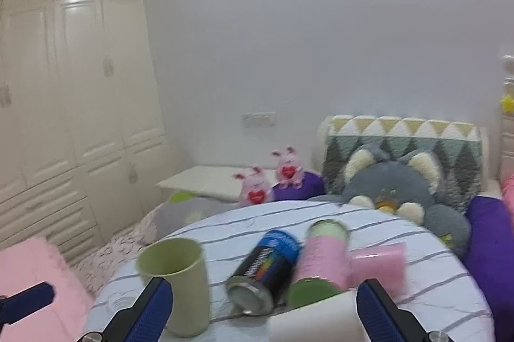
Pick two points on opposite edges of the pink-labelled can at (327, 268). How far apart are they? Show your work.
Physical size ≈ 6.3 cm
Edge pixels: (298, 259), (350, 276)
Size in the image = √((350 - 298)² + (276 - 259)²) = 55 px
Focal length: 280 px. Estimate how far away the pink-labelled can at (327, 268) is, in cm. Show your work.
Distance = focal length × physical size / size in the image = 280 × 6.3 / 55 = 32.1 cm
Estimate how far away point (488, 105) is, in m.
0.821
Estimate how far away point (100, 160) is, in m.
1.721
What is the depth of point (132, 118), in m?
1.861
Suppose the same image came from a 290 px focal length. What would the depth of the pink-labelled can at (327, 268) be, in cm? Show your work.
Distance = focal length × physical size / size in the image = 290 × 6.3 / 55 = 33.2 cm
